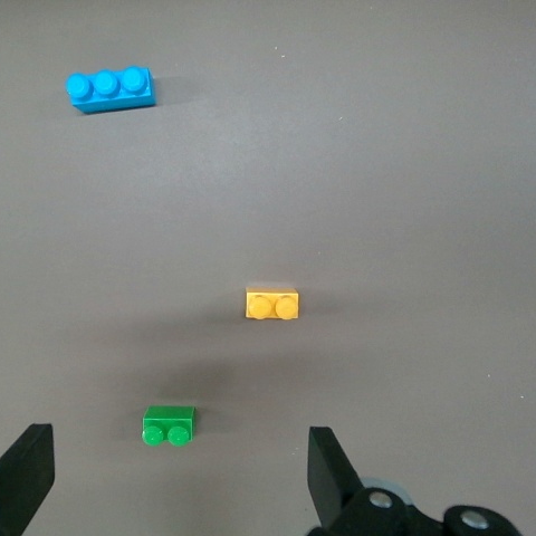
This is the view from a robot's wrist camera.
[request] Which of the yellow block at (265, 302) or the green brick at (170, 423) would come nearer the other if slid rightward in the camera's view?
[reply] the green brick
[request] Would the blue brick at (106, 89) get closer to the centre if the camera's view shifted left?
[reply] yes
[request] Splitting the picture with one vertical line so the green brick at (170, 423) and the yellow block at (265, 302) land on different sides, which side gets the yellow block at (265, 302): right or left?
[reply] right
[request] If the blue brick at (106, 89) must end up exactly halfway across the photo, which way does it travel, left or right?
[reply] right
